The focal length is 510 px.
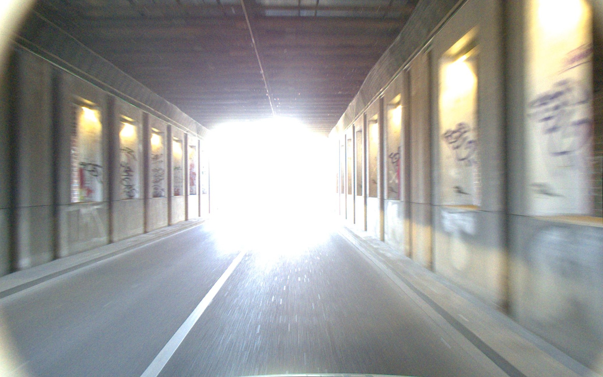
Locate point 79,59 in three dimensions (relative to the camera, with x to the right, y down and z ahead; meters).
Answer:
(-5.10, -2.69, 11.37)

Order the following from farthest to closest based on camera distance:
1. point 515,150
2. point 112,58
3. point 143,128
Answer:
point 143,128, point 112,58, point 515,150

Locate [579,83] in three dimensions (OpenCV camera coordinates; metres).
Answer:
(2.78, -0.99, 5.17)

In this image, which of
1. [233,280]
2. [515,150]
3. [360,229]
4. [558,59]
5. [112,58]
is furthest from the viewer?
[360,229]

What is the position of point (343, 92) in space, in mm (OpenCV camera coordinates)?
(1301, -3111, 17735)

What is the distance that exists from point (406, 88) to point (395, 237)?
3.35 m

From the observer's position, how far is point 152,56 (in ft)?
42.1

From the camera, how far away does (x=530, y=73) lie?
5174 millimetres

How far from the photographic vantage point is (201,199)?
26.4 meters

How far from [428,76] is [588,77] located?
4263 millimetres

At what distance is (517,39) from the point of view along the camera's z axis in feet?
18.0

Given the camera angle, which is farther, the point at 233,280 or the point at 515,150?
the point at 233,280

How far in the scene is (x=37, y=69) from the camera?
9.43 m

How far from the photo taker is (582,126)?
521 centimetres

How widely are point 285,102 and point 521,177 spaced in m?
14.9

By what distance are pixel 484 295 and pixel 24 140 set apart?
812 cm

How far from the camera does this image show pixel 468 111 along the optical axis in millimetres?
8284

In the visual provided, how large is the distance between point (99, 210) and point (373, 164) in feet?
26.8

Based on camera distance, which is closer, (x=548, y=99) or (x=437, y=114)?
(x=548, y=99)

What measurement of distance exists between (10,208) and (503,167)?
7902 millimetres

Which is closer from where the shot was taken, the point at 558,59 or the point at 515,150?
the point at 558,59

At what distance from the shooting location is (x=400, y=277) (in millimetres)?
8842

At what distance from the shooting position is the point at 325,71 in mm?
14285
